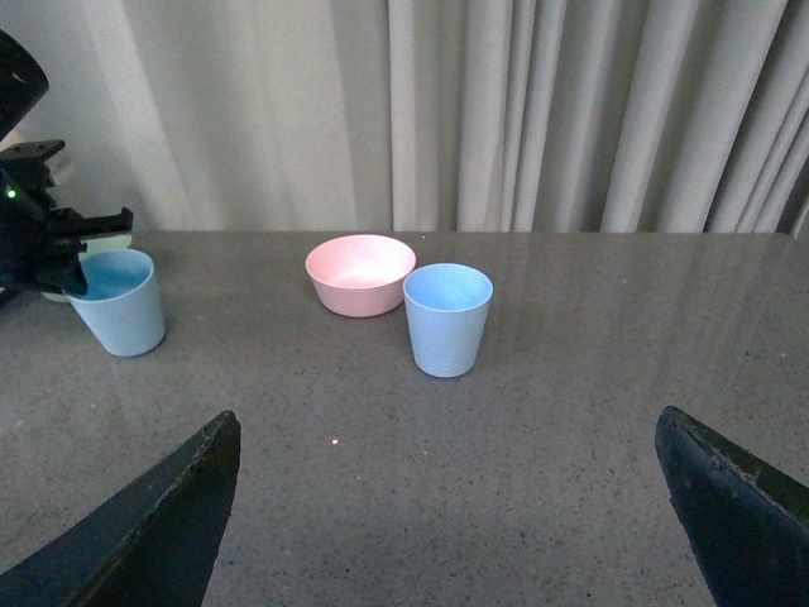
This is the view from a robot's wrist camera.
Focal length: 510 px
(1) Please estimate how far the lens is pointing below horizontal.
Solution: Around 33 deg.
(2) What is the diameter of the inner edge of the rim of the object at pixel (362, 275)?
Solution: Around 11.4 cm.
